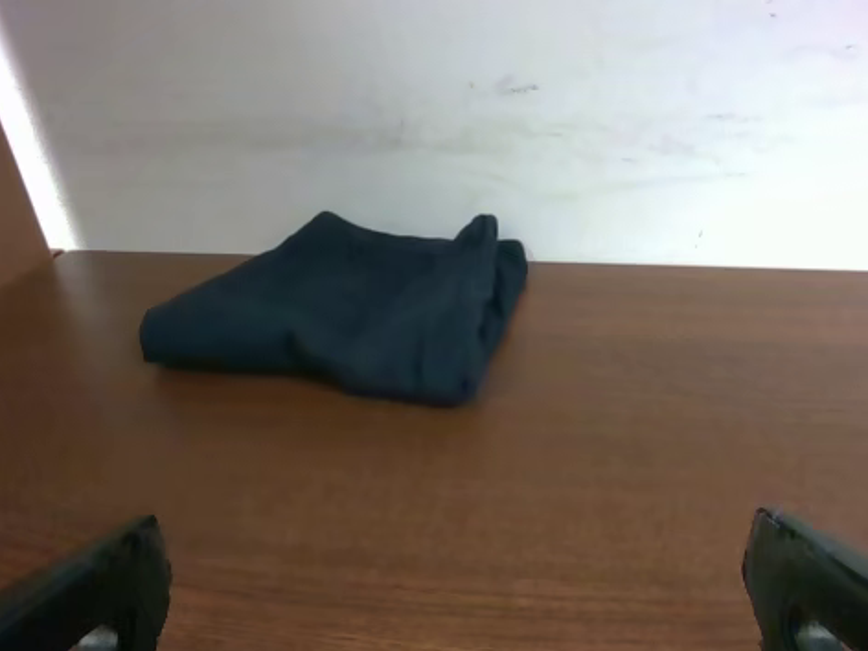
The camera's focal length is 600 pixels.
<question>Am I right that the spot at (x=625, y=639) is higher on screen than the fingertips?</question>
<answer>no</answer>
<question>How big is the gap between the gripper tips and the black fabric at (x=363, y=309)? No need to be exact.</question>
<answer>39 cm</answer>
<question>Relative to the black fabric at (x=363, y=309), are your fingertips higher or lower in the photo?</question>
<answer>lower</answer>
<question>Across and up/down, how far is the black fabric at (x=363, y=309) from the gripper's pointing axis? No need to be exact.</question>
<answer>left 8 cm, down 12 cm</answer>
